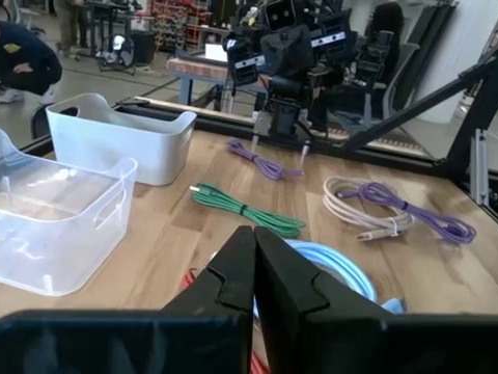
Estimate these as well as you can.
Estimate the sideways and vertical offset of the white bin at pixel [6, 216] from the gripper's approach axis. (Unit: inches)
6.6 in left, 1.8 in down
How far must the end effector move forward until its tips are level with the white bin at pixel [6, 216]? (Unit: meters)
0.123 m
